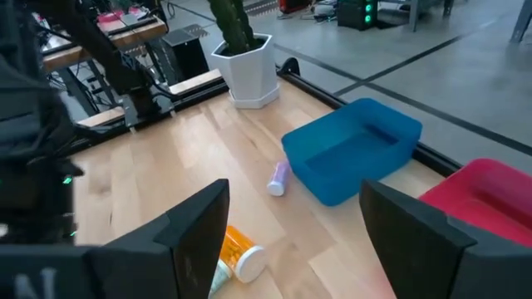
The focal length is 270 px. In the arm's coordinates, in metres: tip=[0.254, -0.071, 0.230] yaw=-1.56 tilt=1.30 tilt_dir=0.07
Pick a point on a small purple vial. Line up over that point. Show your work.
Small purple vial: pixel (278, 178)
Spot straight below the gripper: below the picture
Error right in the picture ~ -0.033 m
Error up in the picture ~ 0.245 m
Picture right, in the arm's axes = (cos(yaw), sin(yaw)) = (cos(-1.56), sin(-1.56)) = (0.011, -1.000)
Picture up, in the arm's axes = (-sin(yaw), cos(yaw)) = (1.000, 0.011)
Move = error right * picture right + error up * picture up = -0.033 * (0.011, -1.000) + 0.245 * (1.000, 0.011) = (0.245, 0.036) m
Target = tip + move = (0.254, -0.071) + (0.245, 0.036) = (0.499, -0.035) m
Distance to move = sqrt(0.245**2 + 0.036**2) = 0.248 m
Lined up already (within 0.02 m)? 0.248 >= 0.02, so no
